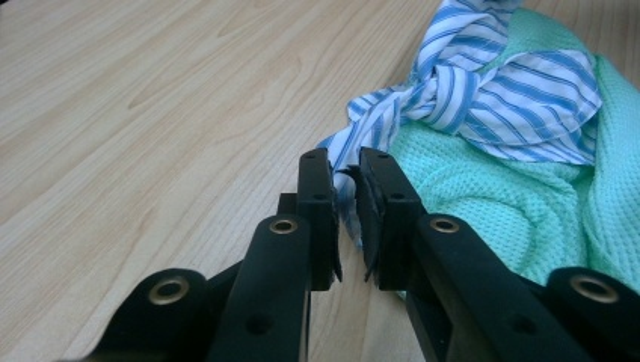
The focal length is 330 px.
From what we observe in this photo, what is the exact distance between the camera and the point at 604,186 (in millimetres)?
125

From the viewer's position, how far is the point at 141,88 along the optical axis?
7.58 inches

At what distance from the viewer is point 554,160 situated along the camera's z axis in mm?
134

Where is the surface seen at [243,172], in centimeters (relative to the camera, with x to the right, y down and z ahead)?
(-3.7, -0.4, 15.7)

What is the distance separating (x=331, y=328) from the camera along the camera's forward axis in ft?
0.390

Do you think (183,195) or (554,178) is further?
(183,195)

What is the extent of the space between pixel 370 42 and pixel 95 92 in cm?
16.9

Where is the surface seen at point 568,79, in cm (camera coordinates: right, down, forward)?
(9.9, -4.1, 12.9)

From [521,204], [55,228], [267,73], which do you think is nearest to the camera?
[521,204]

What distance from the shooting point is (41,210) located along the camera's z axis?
0.493 feet

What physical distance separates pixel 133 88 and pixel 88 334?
135mm

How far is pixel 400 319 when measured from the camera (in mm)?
119

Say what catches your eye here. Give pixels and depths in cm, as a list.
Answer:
- striped cloth (485, 98): 12.7 cm
- green cloth (485, 204): 12.4 cm

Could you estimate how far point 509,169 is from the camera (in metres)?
0.134

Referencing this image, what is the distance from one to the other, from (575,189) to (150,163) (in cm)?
19.1

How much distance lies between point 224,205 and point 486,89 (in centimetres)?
12.1

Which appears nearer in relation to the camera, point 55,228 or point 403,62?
point 55,228

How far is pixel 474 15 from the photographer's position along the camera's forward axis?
0.123m
